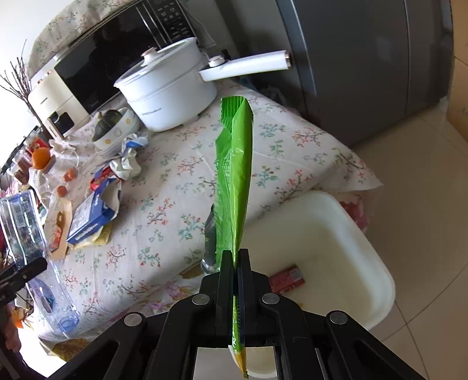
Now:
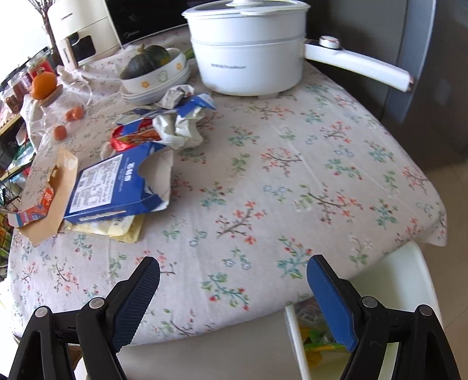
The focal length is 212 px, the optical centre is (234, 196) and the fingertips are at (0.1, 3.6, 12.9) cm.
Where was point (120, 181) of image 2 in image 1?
[92, 206]
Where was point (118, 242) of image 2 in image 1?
[98, 247]
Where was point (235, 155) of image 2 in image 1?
[162, 172]
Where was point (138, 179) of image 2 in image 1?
[101, 202]
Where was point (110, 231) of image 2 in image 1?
[92, 240]
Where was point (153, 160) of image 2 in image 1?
[110, 189]
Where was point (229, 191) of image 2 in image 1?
[156, 196]
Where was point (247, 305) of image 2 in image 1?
[159, 264]
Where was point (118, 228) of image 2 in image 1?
[95, 236]
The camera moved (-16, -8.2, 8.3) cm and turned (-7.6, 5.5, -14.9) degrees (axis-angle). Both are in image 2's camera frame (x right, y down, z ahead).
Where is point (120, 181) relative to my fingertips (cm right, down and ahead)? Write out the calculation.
Same point in image 1: (92, 206)
Lens distortion: too large to triangulate
Depth by eye ≈ 23.9 cm
Right of the camera ≈ -14.3 cm
Down from the camera ≈ -2.0 cm
Offset = (right, down, depth) − fingertips = (-14.3, -2.0, 23.9) − (0.1, 3.6, 12.9) = (-14.4, -5.6, 11.0) cm
Between the fingers? no
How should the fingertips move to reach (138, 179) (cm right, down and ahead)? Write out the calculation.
Same point in image 1: (101, 202)
Lens distortion: too large to triangulate
Depth by eye ≈ 23.1 cm
Right of the camera ≈ -11.2 cm
Down from the camera ≈ -2.0 cm
Offset = (right, down, depth) − fingertips = (-11.2, -2.0, 23.1) − (0.1, 3.6, 12.9) = (-11.3, -5.6, 10.2) cm
Between the fingers? no
